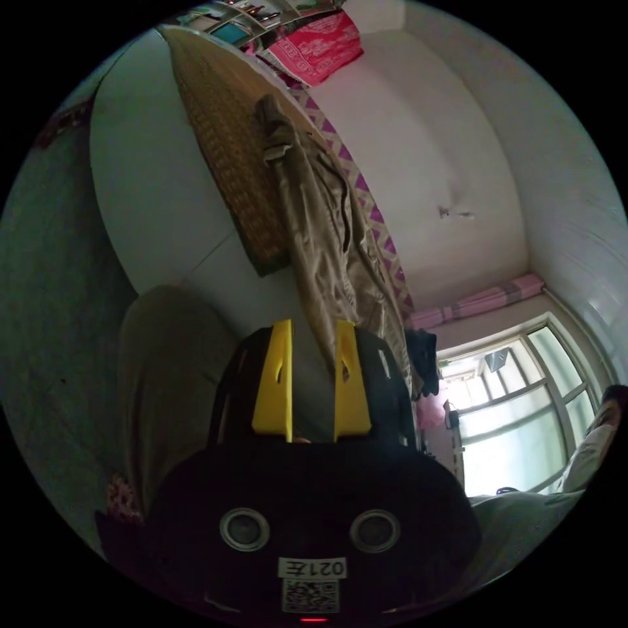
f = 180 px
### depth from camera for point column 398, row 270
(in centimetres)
206.4cm.

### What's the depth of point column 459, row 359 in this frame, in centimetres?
163.0cm.

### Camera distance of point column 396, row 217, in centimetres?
172.9cm.

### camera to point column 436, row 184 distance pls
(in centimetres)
136.2cm.

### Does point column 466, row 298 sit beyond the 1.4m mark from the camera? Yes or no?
Yes.

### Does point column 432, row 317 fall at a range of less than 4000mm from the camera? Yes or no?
Yes.

